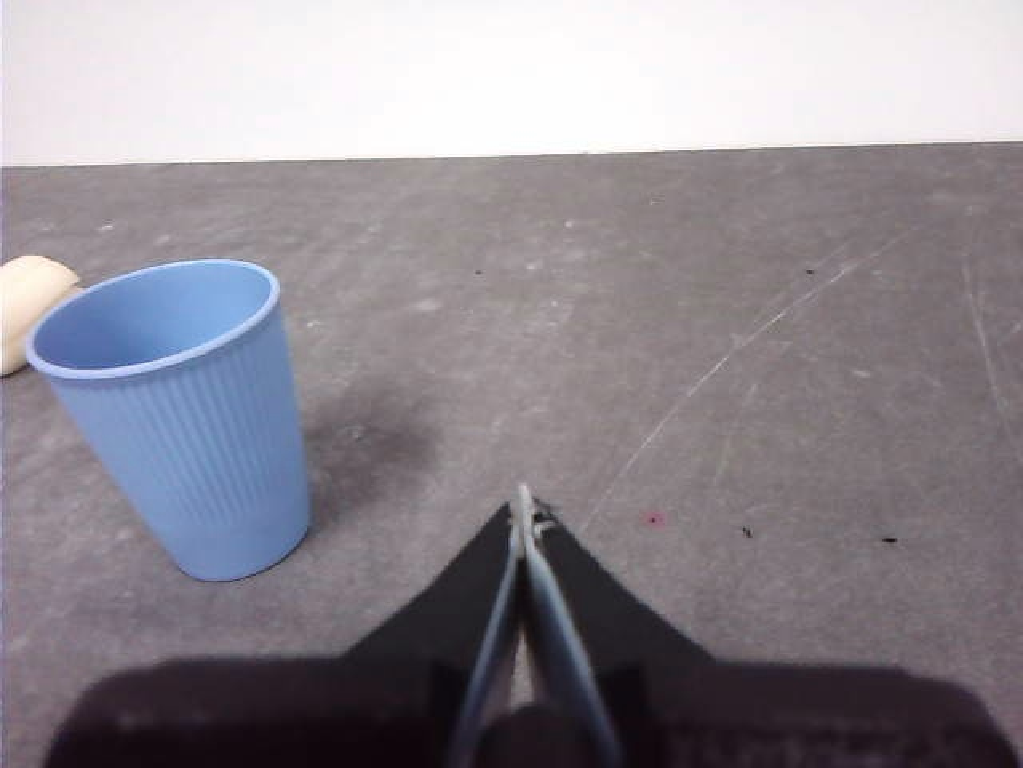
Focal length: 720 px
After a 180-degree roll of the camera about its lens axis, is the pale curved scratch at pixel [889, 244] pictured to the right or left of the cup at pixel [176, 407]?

left

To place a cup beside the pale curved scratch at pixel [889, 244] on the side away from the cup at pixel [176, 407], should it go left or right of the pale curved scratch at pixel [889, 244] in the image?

right

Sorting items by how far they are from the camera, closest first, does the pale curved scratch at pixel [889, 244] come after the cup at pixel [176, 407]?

yes

